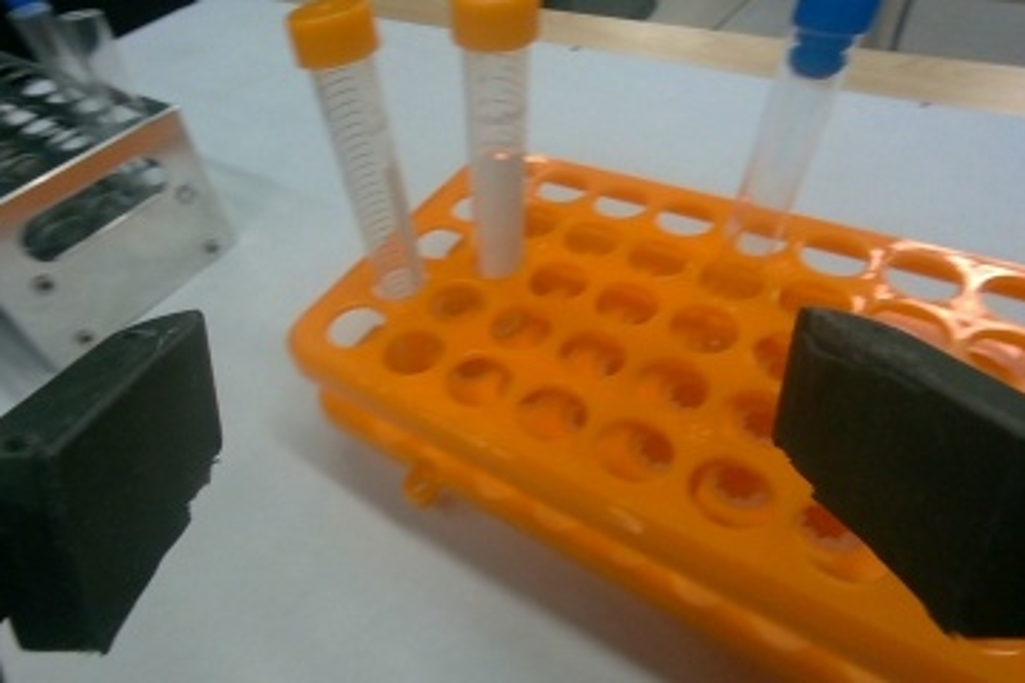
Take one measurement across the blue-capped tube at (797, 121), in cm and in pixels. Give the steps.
Physical size ≈ 1.4 cm
Edges: (765, 109), (820, 131)
Size in the image = √((820 − 765)² + (131 − 109)²) = 59 px
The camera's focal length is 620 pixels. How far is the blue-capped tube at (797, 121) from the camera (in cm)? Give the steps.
Distance from the camera = focal length × physical size / size in the image = 620 × 1.4 / 59 = 14.7 cm
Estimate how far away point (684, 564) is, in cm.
13.3
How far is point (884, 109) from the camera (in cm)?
31.3
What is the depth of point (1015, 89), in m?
0.345
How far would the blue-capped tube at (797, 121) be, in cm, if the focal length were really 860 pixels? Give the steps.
Distance from the camera = focal length × physical size / size in the image = 860 × 1.4 / 59 = 20.4 cm
